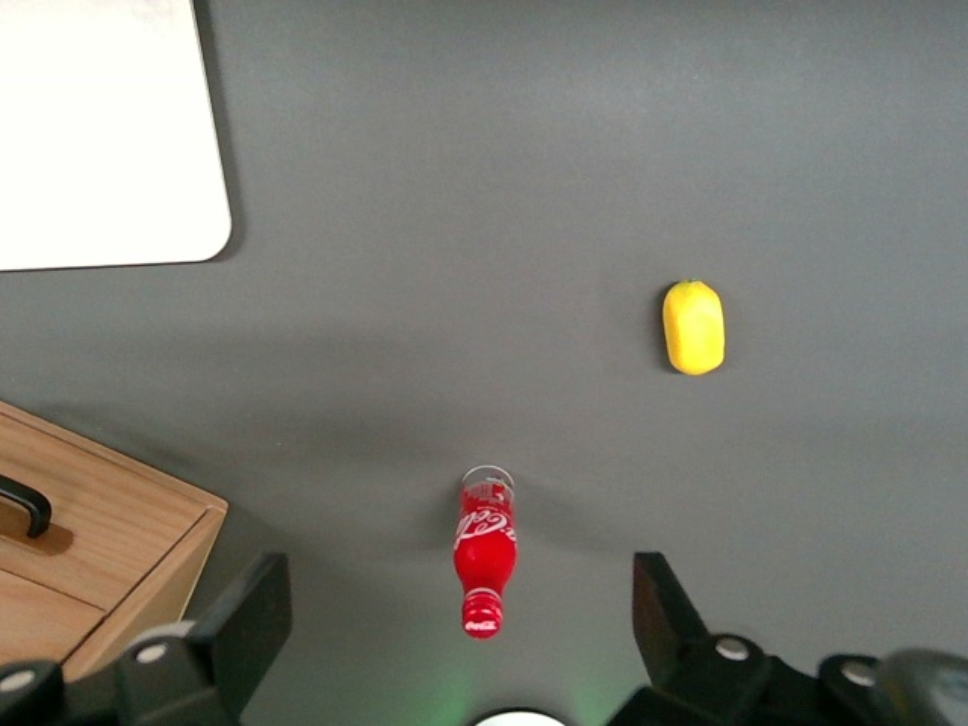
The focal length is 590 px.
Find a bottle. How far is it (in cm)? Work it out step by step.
Pixel: (486, 543)
Opposite edges: (454, 552), (516, 552)
Size in pixels = 516 - 454 = 62 px
Physical size ~ 4.9 cm
Depth = focal length * physical size / size in pixels = 590 * 4.9 / 62 = 46.6 cm
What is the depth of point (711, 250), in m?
0.501
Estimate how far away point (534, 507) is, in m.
0.578
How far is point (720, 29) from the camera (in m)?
0.450
